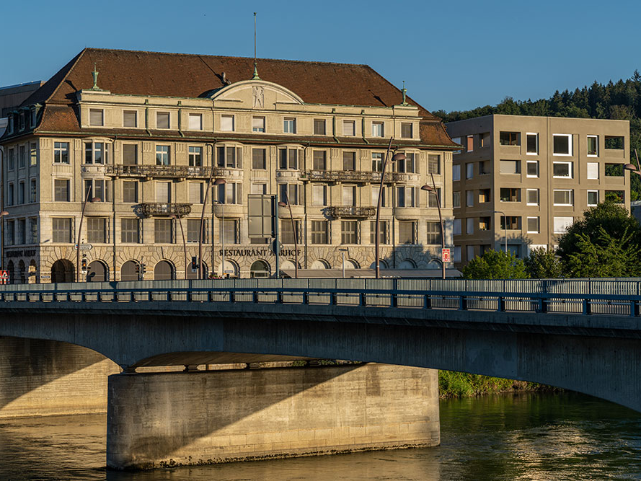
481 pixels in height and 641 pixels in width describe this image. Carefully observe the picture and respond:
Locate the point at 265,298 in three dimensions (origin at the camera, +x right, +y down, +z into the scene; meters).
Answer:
(-1.90, 2.00, 43.20)

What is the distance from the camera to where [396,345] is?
36.6 m

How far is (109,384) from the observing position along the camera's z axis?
50.9m

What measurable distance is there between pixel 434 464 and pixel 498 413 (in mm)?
17371

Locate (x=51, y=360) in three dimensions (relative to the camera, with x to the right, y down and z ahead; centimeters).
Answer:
(-1545, 692, 7146)

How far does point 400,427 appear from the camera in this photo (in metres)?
54.7

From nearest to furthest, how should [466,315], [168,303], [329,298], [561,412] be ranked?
[466,315], [329,298], [168,303], [561,412]

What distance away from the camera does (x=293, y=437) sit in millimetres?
52741

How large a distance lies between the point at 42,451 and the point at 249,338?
55.1 feet

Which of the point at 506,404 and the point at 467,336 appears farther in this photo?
the point at 506,404

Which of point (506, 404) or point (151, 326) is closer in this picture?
point (151, 326)

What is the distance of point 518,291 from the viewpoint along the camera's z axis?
32040mm

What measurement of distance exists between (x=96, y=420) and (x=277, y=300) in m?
29.9

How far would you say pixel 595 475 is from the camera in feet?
154

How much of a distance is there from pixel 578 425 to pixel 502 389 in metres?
17.3

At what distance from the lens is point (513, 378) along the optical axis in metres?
31.8

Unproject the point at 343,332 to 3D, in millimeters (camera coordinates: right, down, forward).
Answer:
(725, 2877, 39166)

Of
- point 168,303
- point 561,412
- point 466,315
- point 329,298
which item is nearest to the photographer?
point 466,315

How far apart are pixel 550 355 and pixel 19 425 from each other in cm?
4382

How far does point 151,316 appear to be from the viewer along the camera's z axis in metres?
51.4

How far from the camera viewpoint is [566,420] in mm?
63105

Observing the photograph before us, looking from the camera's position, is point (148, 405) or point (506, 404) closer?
point (148, 405)

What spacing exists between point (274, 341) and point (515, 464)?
12945mm
